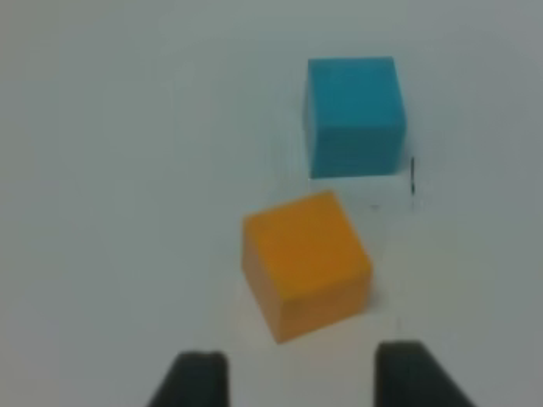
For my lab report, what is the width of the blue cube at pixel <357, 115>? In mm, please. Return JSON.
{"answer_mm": 44}
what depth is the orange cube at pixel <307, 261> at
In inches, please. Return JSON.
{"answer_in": 14.5}
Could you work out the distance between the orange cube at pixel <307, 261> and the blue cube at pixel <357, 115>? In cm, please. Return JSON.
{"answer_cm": 7.9}
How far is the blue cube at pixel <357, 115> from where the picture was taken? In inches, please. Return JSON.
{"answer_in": 16.3}
